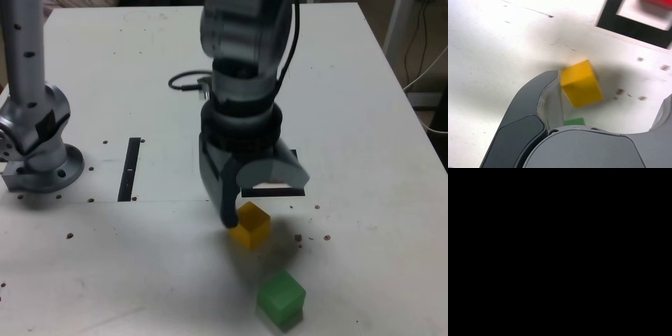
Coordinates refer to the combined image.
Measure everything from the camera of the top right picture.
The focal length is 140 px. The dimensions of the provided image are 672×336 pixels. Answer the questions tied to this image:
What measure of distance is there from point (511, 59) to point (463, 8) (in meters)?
0.076

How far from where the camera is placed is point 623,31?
0.160 m

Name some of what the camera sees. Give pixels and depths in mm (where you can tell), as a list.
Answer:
- yellow cube (582,84): 159 mm
- red cube (658,3)

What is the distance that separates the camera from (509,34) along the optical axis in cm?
17.0

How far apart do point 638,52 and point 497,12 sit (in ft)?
0.586

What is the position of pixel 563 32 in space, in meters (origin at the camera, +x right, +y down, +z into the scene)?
(0.005, -0.062, 0.165)

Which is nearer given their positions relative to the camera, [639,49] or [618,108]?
[639,49]

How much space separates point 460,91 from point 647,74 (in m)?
0.293

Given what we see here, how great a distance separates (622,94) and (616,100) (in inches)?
0.51

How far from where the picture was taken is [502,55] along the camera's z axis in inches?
7.31

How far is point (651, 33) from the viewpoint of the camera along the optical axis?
0.524 feet

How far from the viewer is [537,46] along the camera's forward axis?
0.177m

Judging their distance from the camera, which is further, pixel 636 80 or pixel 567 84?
pixel 636 80

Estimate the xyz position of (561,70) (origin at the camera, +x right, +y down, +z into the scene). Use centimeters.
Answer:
(0.4, -1.9, 19.4)

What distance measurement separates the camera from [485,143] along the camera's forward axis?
31.3cm

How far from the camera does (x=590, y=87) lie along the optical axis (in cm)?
16.1

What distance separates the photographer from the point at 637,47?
170 mm

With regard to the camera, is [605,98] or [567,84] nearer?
[567,84]
